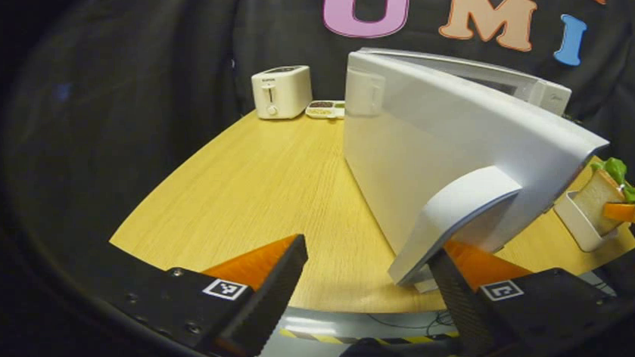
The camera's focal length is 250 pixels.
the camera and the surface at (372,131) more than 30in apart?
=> no
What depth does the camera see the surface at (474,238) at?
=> In camera coordinates, the surface at (474,238) has a depth of 0.115m.
